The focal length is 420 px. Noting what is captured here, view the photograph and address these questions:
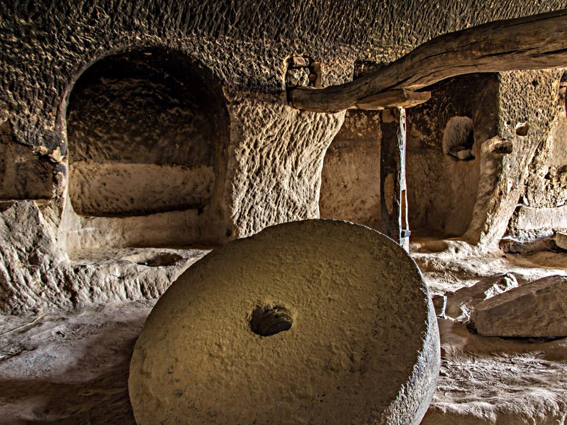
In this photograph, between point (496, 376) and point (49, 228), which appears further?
point (49, 228)

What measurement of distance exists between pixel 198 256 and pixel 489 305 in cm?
220

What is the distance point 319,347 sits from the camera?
61.4 inches

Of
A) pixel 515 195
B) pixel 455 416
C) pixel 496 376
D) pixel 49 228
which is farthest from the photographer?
pixel 515 195

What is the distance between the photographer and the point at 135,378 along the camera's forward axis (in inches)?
69.8

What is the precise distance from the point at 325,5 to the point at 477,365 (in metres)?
3.01

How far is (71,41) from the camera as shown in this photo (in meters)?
2.95

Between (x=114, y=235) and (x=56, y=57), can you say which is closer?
(x=56, y=57)

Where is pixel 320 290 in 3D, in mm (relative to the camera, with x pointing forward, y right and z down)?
(1756, 153, 323)

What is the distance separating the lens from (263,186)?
3.87 metres

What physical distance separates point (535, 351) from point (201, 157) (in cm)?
321

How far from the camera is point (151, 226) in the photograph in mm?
4007

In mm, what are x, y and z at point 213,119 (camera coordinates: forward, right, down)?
(3996, -662, -876)

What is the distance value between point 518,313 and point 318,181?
230 centimetres

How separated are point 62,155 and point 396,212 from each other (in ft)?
8.75

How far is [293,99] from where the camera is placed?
3760 mm

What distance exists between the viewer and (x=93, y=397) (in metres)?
1.87

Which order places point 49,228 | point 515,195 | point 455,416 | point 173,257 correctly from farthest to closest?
1. point 515,195
2. point 173,257
3. point 49,228
4. point 455,416

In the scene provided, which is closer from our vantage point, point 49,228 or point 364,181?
point 49,228

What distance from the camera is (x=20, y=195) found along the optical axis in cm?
297

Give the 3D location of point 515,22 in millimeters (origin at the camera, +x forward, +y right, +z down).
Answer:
(2262, 1241, -1016)

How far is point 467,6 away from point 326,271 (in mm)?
3713

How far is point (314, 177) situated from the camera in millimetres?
4206
